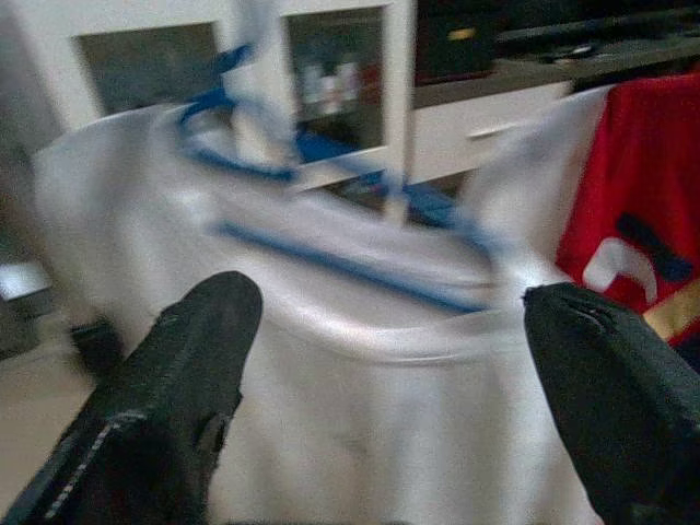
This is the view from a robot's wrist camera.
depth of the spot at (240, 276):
9.8 cm.
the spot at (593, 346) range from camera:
7.6 cm.
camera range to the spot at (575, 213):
41.5 cm.
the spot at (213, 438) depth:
7.8 cm.
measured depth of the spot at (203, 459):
7.3 cm.
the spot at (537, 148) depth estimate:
40.5 cm.
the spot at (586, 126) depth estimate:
37.9 cm.
